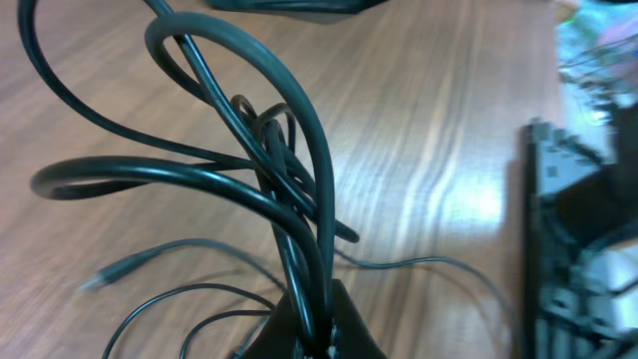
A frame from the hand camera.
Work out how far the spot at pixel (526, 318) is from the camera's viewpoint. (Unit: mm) 277 millimeters
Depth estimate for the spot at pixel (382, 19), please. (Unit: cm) 47.2 centimeters
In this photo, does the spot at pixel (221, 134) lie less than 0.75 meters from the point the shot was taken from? yes
